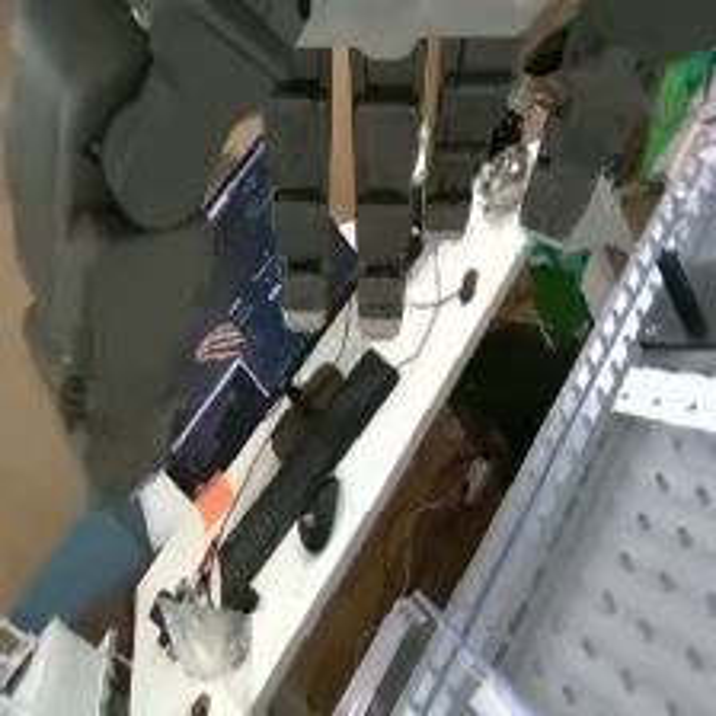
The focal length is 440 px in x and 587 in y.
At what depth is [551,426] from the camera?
0.398 meters

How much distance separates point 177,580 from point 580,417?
0.976m

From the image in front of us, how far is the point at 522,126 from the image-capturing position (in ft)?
9.102

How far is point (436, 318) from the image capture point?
2.733 feet

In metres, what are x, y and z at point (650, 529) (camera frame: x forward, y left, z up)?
(0.281, -0.186, -0.084)

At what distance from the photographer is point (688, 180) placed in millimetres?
463

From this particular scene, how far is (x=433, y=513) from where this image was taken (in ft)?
5.403

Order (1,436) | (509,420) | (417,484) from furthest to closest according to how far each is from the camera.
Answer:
(1,436)
(417,484)
(509,420)

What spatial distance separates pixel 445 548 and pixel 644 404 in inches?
49.73

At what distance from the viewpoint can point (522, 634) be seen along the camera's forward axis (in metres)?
0.304

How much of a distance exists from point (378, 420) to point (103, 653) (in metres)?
0.903

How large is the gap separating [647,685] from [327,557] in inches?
18.37

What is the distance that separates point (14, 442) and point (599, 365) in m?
2.672

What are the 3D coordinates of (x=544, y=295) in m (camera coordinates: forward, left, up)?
(1.347, -0.563, 0.141)

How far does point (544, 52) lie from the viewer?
90.96 inches

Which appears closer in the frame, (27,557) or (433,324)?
(433,324)

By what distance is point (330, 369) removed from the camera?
3.398ft

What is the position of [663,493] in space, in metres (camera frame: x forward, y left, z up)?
(0.287, -0.199, -0.068)

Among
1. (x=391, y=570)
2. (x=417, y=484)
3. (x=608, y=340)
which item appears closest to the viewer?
(x=608, y=340)

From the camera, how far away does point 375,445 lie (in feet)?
2.403

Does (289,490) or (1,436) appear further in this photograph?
(1,436)

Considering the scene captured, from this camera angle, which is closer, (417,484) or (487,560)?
(487,560)

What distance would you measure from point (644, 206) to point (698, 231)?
5.291ft
